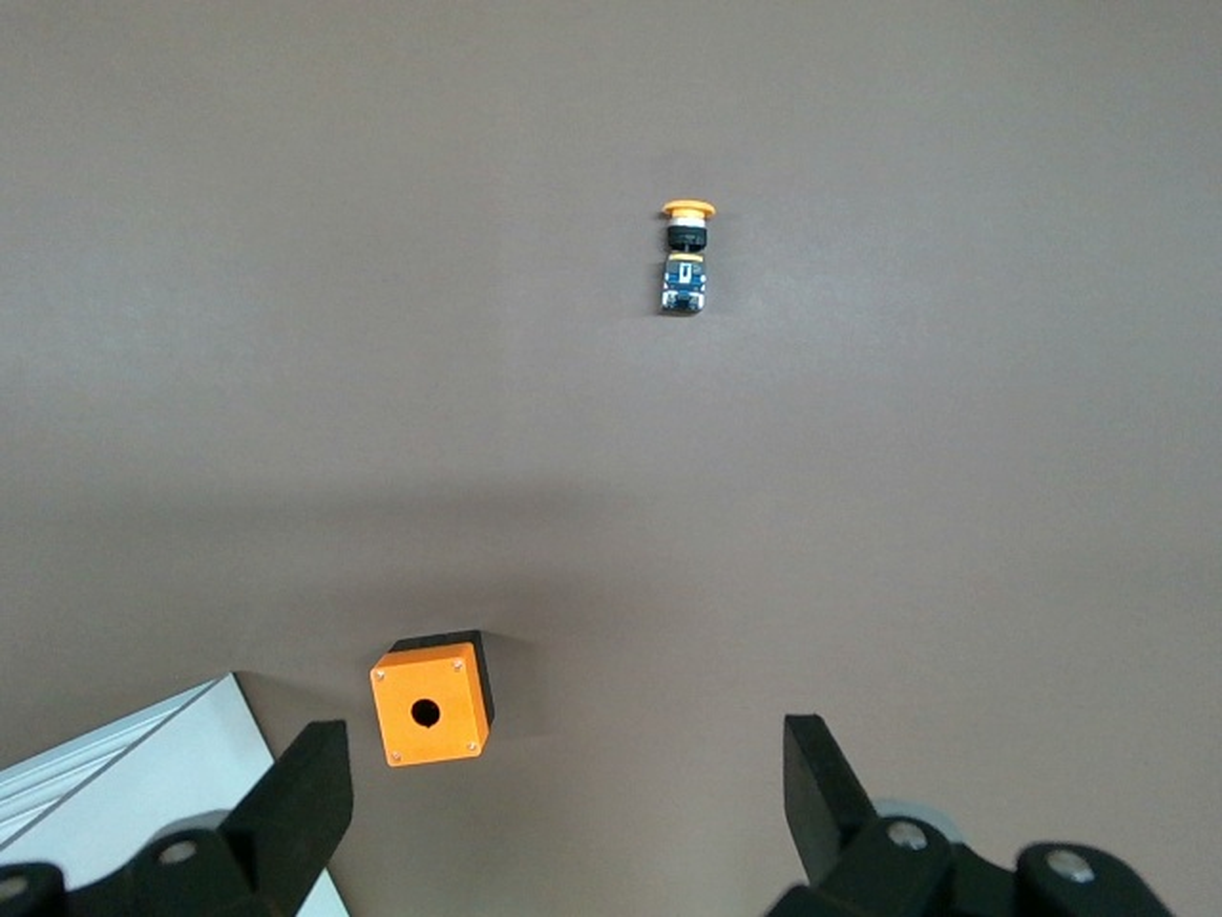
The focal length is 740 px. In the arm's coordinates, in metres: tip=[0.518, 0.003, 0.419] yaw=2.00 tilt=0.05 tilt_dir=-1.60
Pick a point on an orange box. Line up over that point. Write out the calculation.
Orange box: pixel (430, 679)
Going straight down, the gripper lands at: (620, 486)
Offset right in the picture ≈ -0.141 m
Offset up in the picture ≈ -0.135 m
Picture right, in the arm's axes = (cos(yaw), sin(yaw)) = (cos(2.00), sin(2.00)) = (-0.416, 0.909)
Picture up, in the arm's axes = (-sin(yaw), cos(yaw)) = (-0.909, -0.416)
Move = offset right * picture right + offset up * picture up = -0.141 * (-0.416, 0.909) + (-0.135) * (-0.909, -0.416) = (0.181, -0.072) m
Target = tip + move = (0.518, 0.003) + (0.181, -0.072) = (0.699, -0.069) m
Length of the move = sqrt(0.181^2 + (-0.072)^2) = 0.195 m
Lined up before moving (within 0.02 m)? 0.195 >= 0.02, so no
